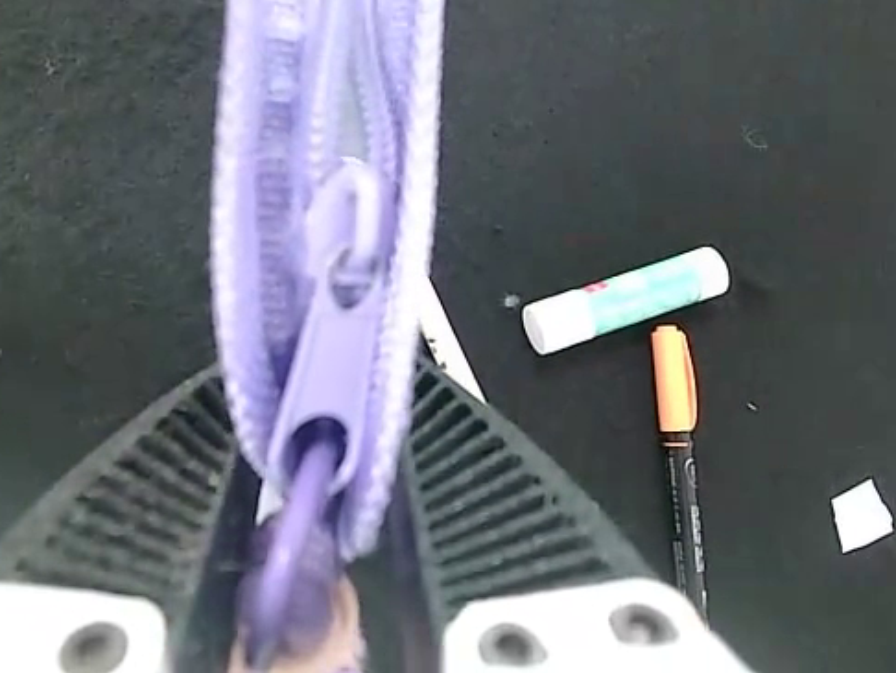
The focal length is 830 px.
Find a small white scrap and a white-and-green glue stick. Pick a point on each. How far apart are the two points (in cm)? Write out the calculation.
Small white scrap: at (863, 515), depth ~ 32.9 cm
White-and-green glue stick: at (625, 301), depth ~ 32.2 cm
Gap across the image ~ 12.7 cm
Depth gap = 32.9 - 32.2 = 0.7 cm
Distance = sqrt(gap across the image**2 + depth gap**2) = sqrt(12.7**2 + 0.7**2) = 12.7 cm
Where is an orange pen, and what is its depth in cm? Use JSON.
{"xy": [679, 426], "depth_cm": 32.0}
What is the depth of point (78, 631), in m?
0.074
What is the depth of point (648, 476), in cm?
32.2
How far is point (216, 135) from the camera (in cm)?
32.9
